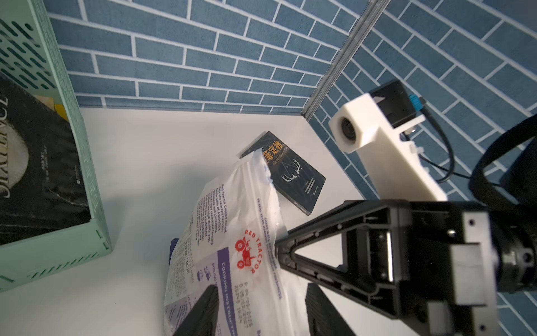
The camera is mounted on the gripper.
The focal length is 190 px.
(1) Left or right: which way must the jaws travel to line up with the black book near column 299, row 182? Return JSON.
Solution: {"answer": "right"}
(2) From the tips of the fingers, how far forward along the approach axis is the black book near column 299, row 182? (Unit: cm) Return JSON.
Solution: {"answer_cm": 35.3}
